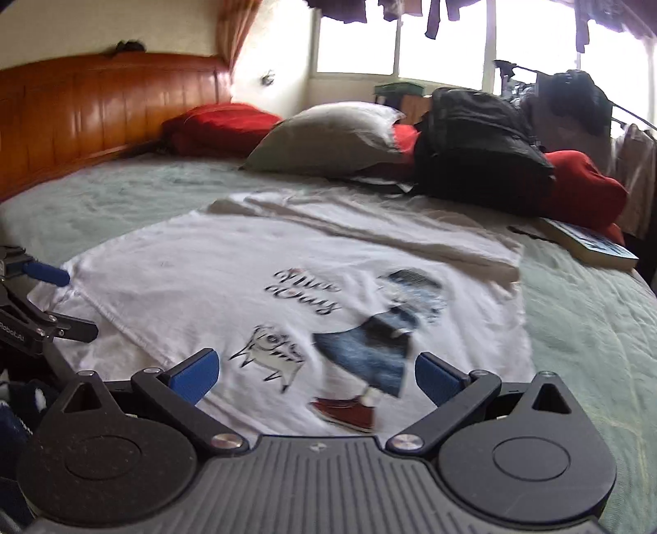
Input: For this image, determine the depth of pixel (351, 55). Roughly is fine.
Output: 216cm from the camera.
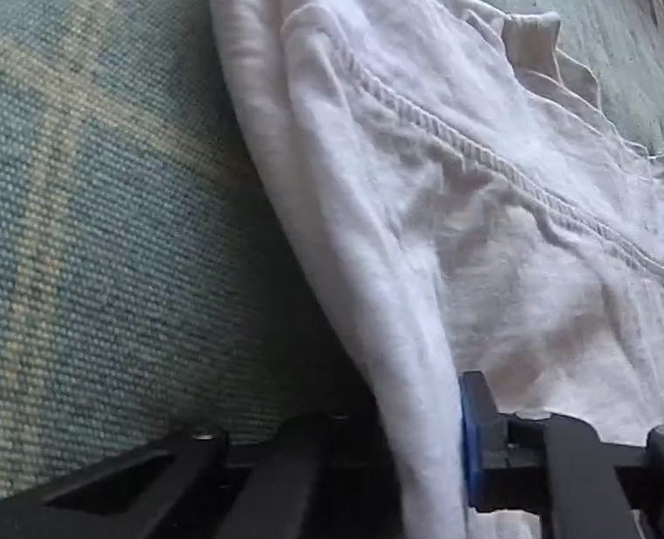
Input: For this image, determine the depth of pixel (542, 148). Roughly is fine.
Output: 22cm from the camera.
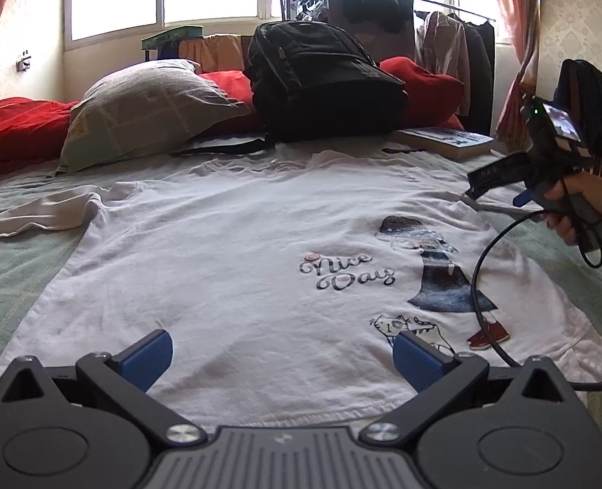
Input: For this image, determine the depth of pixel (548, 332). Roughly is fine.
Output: 21cm from the camera.
